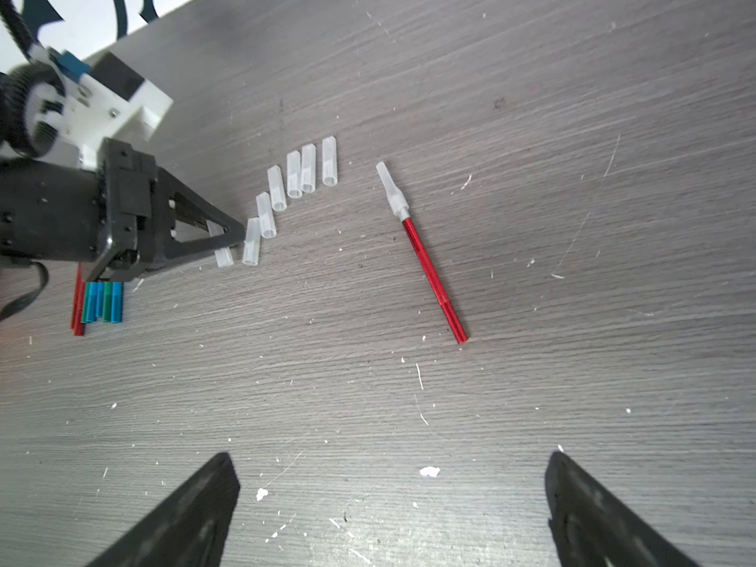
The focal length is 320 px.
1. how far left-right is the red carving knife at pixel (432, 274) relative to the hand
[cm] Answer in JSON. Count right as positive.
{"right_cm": 2.4}
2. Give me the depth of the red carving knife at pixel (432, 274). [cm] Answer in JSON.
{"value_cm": 22.8}
